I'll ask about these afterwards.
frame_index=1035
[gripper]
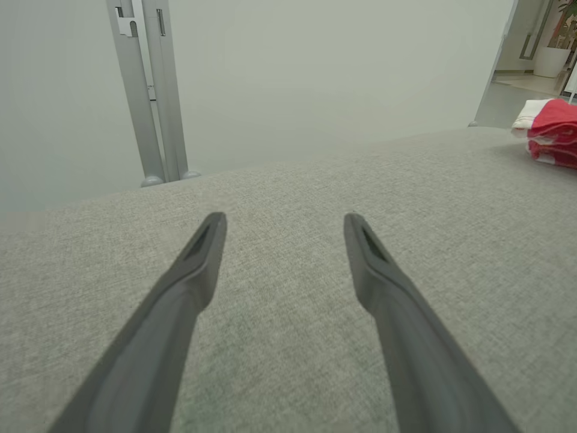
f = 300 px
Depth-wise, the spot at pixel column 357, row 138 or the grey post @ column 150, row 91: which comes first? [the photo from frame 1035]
In the depth comparison of the spot at pixel column 357, row 138 and the grey post @ column 150, row 91, the closer one is the grey post @ column 150, row 91.
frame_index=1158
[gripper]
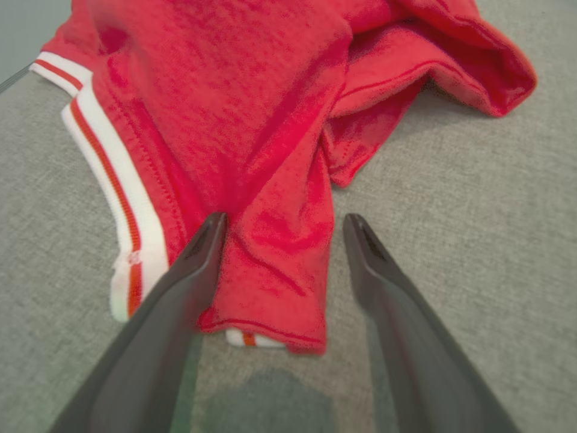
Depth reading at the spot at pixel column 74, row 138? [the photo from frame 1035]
The spot at pixel column 74, row 138 is at a depth of 42 centimetres.
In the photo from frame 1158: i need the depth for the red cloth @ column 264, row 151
The range from the camera to the red cloth @ column 264, row 151 is 9 centimetres.
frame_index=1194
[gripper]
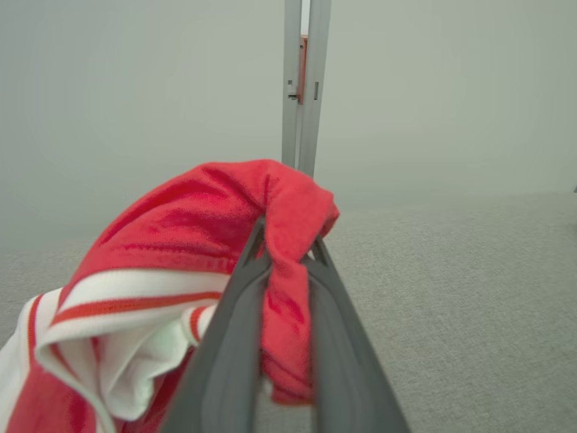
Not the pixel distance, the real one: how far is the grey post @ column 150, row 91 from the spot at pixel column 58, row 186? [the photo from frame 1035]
The real-world distance between the grey post @ column 150, row 91 and the spot at pixel column 58, row 186 is approximately 21 centimetres.
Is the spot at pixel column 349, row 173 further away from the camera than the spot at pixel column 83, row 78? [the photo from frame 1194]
Yes.
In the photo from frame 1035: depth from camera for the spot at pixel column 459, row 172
Along the camera's viewing axis, the spot at pixel column 459, row 172 is 28 centimetres out.
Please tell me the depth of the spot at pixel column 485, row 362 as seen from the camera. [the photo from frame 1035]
The distance from the camera to the spot at pixel column 485, row 362 is 11 centimetres.
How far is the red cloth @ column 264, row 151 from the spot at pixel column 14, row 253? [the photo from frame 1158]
Straight-line distance, the red cloth @ column 264, row 151 to the spot at pixel column 14, row 253: 10 centimetres.
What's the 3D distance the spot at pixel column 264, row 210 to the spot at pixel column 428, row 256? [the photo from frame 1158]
The distance of the spot at pixel column 264, row 210 from the spot at pixel column 428, row 256 is about 5 centimetres.
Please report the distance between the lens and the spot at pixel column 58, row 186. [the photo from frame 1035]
The spot at pixel column 58, row 186 appears at a camera distance of 44 centimetres.
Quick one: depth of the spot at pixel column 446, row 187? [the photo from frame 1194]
The range from the camera to the spot at pixel column 446, row 187 is 79 centimetres.
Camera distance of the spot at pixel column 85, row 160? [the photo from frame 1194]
The spot at pixel column 85, row 160 is at a depth of 56 centimetres.
